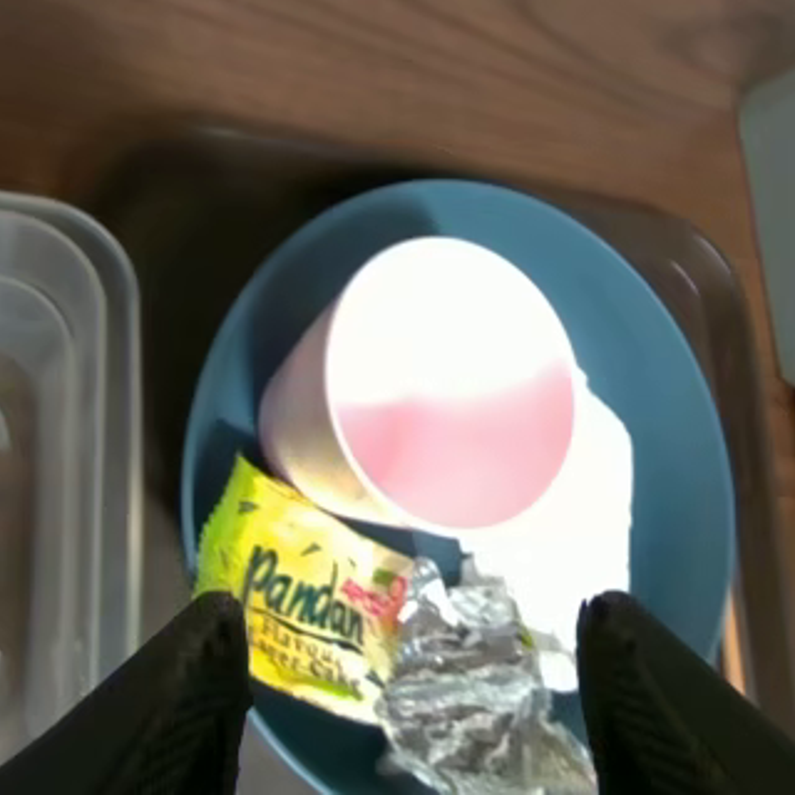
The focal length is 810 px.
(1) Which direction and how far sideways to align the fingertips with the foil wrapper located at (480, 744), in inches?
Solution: Right by 0.7 in.
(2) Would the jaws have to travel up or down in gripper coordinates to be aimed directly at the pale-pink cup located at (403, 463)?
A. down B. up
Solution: A
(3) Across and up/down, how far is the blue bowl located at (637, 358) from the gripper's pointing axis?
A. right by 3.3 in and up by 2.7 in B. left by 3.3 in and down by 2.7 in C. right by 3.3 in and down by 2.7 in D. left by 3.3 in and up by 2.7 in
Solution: C
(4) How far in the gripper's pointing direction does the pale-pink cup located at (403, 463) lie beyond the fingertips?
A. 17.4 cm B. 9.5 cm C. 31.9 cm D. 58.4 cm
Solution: B
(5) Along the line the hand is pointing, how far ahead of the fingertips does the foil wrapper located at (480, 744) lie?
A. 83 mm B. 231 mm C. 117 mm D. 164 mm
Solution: A
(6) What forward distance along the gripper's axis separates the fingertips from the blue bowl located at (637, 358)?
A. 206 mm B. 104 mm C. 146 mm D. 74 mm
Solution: A
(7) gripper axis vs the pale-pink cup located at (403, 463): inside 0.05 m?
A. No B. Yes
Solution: B
